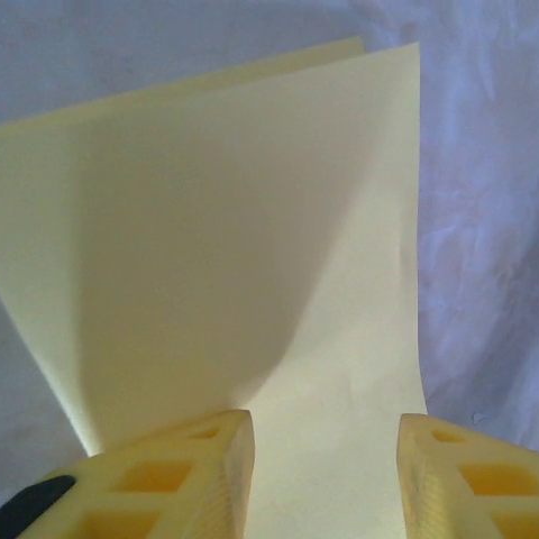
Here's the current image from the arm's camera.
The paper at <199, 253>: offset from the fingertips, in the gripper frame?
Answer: Left: 2.4 centimeters / up: 3.9 centimeters / forward: 0.6 centimeters.
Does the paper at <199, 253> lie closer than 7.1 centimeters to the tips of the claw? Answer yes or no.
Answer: Yes.
